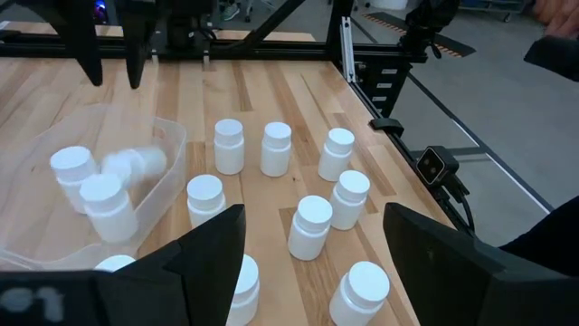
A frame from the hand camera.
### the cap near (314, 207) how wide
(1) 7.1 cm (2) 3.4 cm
(2)

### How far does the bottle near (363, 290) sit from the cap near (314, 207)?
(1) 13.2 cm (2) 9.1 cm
(2)

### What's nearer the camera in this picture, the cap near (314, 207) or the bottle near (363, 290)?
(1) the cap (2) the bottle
(2)

